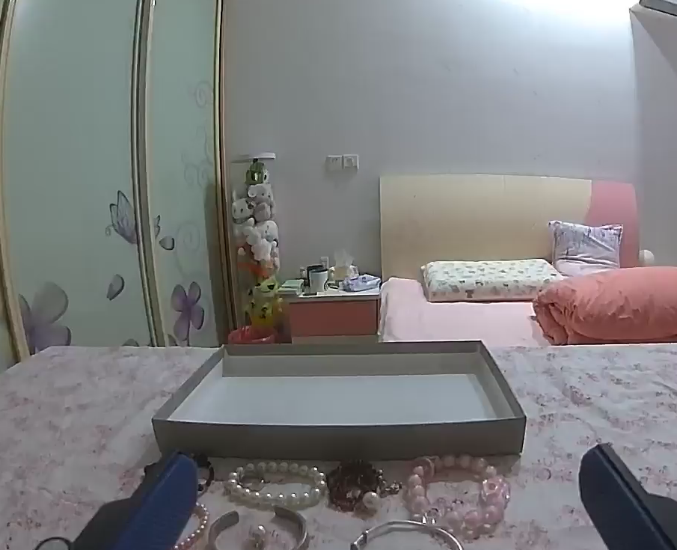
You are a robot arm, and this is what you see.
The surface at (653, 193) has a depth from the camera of 2.23 meters.
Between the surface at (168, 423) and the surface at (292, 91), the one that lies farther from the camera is the surface at (292, 91).
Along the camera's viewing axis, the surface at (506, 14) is 2.19 meters out.
